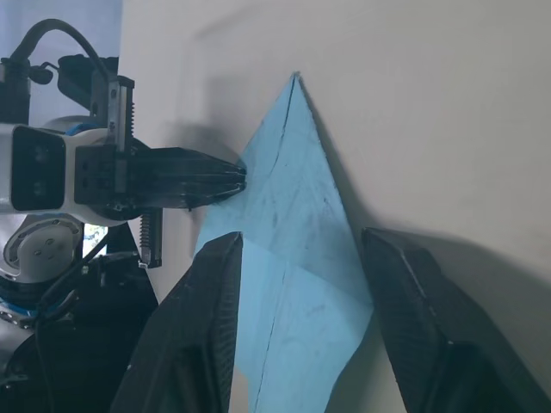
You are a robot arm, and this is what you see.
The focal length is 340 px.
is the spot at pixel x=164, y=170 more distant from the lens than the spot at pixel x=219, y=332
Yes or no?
Yes

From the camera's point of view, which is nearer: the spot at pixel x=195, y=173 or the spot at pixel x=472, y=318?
The spot at pixel x=472, y=318

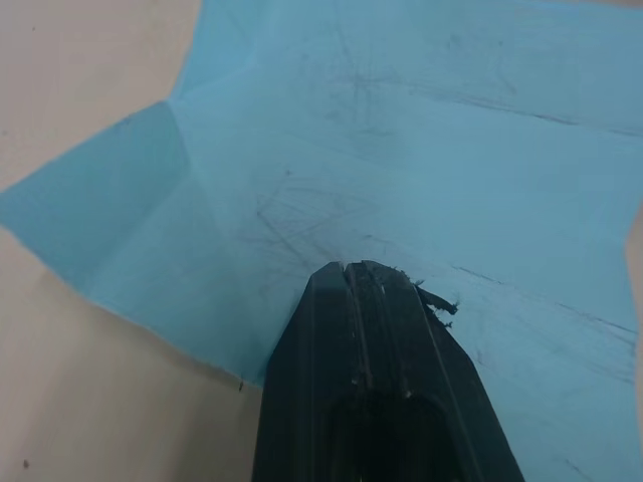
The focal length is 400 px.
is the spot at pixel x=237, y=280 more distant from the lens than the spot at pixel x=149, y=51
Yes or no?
No

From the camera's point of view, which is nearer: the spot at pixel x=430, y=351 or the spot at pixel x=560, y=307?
The spot at pixel x=430, y=351

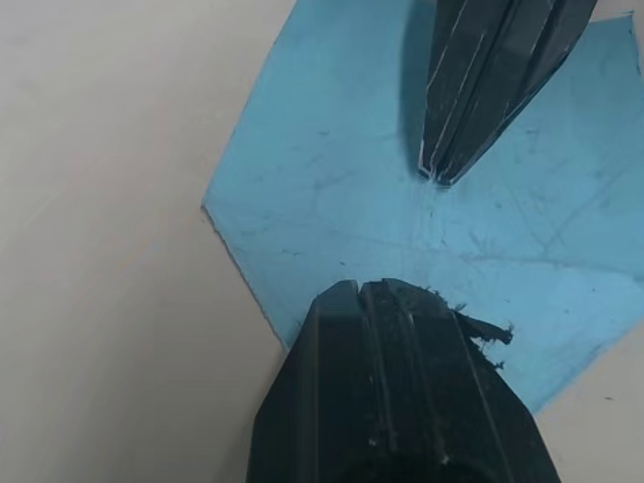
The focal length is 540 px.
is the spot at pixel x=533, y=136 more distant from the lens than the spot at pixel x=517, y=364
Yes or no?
Yes

